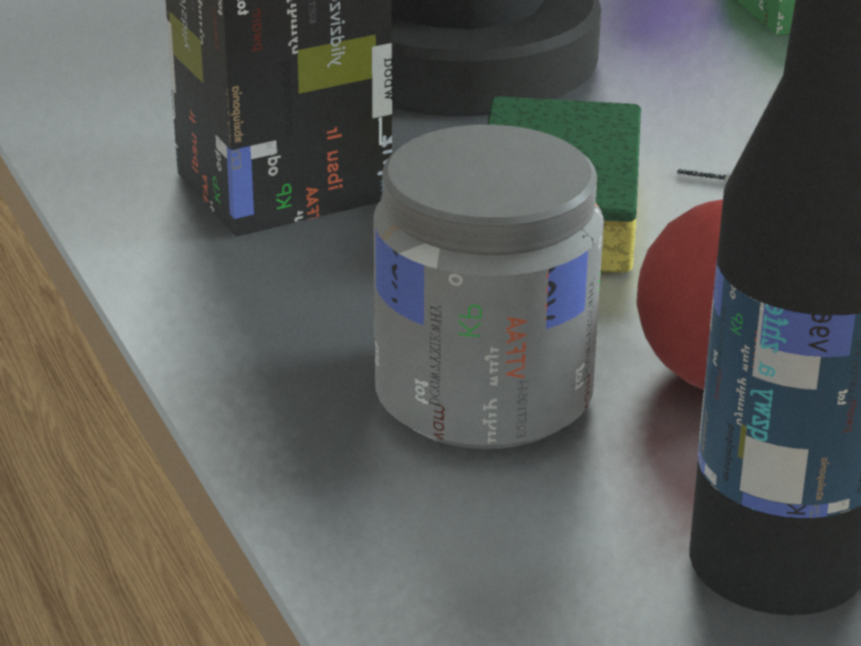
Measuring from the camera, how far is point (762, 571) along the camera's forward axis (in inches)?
24.92

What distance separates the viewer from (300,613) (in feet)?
2.098

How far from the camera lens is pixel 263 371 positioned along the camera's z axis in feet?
2.504

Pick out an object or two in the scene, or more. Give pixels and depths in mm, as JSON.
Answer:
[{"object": "bolt", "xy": [704, 174], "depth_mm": 904}]

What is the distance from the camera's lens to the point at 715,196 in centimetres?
89.2

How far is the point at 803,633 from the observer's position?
24.89 inches

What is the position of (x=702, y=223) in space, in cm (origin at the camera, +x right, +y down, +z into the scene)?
(10.1, -3.7, 72.5)

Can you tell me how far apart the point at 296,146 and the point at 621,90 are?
21.4 cm

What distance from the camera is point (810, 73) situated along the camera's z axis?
1.835 feet

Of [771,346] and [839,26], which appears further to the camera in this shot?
[771,346]

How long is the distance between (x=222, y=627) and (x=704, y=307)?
0.928 metres

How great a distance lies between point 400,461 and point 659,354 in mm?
108

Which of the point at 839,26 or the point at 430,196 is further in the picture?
the point at 430,196

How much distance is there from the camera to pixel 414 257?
683mm

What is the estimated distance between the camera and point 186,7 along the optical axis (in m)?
0.840

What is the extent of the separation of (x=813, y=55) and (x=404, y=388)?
0.725 feet

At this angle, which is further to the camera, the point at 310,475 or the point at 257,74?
the point at 257,74

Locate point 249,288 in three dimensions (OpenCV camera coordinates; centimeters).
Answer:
(-7.6, -1.4, 81.8)
